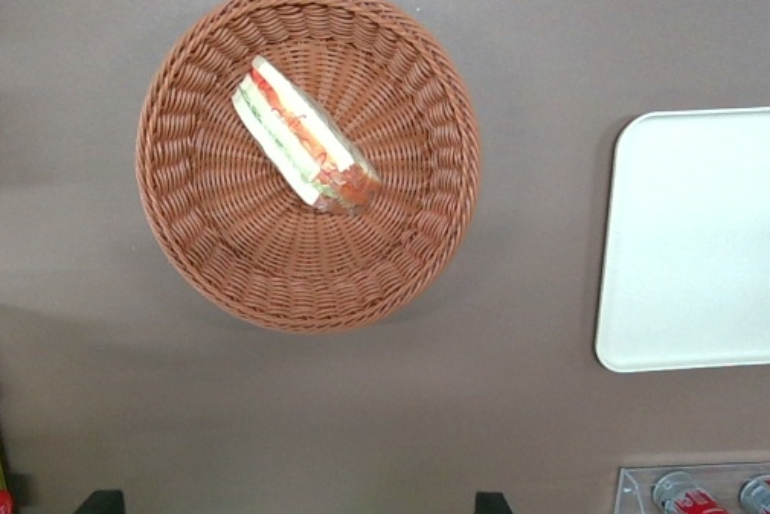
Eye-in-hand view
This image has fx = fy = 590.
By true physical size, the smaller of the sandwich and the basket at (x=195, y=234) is the sandwich.
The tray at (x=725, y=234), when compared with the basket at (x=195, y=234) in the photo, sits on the right.
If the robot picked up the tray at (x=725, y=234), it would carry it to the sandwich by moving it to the left in the frame.
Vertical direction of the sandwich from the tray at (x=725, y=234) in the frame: up
